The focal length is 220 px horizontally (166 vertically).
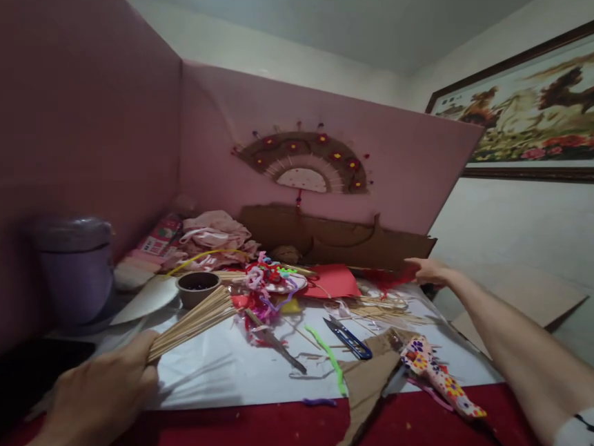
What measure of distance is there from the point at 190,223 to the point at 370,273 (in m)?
0.510

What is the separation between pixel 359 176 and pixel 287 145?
22.0 centimetres

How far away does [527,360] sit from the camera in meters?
0.206

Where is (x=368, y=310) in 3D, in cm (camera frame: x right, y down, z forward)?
(16.3, 26.4, 47.3)

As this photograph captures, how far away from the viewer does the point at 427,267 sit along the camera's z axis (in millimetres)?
437

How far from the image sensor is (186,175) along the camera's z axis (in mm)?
594

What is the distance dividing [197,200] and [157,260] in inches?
9.75

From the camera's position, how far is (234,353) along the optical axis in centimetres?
31.7

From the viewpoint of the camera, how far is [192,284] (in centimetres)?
42.7

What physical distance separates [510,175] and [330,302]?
157.8 cm

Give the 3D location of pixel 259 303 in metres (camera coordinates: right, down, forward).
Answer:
(-0.073, 0.209, 0.419)

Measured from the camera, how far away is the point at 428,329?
1.412 feet

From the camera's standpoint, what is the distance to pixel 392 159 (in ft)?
1.935

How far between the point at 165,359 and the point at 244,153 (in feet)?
1.839

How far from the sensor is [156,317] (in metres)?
0.370

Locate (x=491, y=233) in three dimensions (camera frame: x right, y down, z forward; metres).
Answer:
(1.359, 0.095, 1.446)

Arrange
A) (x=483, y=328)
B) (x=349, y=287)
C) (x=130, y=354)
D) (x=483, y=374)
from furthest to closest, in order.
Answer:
1. (x=349, y=287)
2. (x=483, y=374)
3. (x=483, y=328)
4. (x=130, y=354)

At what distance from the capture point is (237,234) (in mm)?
611

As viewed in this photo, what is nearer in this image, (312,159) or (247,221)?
(312,159)

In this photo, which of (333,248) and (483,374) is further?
(333,248)

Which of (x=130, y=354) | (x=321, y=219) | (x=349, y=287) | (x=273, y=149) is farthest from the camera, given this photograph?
(x=321, y=219)

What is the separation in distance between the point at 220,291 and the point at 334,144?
20.38 inches

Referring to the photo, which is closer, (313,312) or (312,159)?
(313,312)
